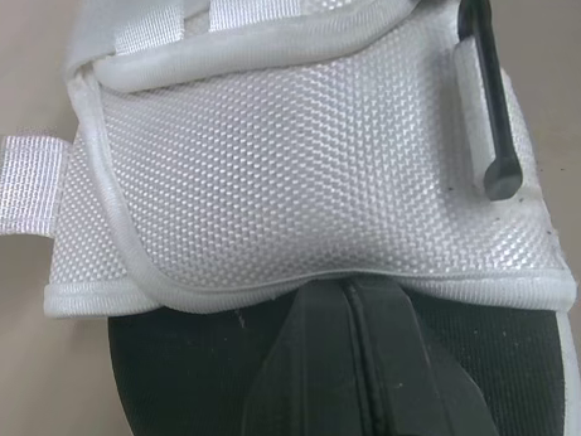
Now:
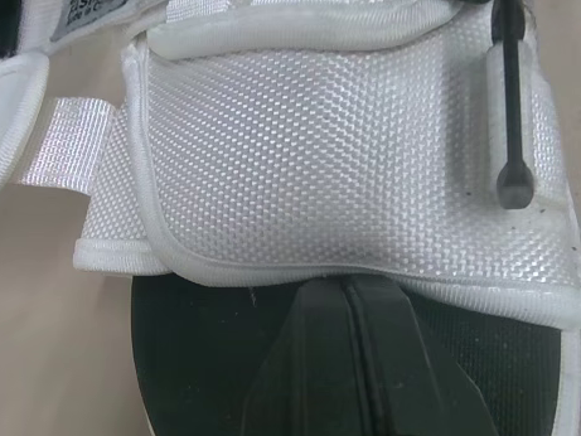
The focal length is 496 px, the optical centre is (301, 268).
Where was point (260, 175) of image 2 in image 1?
moved
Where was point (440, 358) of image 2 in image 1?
on the gripper
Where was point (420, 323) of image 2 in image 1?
on the gripper
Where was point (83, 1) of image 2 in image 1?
moved
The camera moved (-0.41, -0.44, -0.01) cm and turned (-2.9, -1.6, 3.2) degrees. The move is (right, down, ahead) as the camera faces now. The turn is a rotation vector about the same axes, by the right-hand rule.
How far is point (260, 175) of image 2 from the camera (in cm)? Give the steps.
Same point in image 1: it moved, so can't triangulate
Depth ≈ 9.4 cm
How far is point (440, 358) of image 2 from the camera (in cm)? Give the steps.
Same point in image 1: it moves with the camera, so can't triangulate
Depth ≈ 6.5 cm
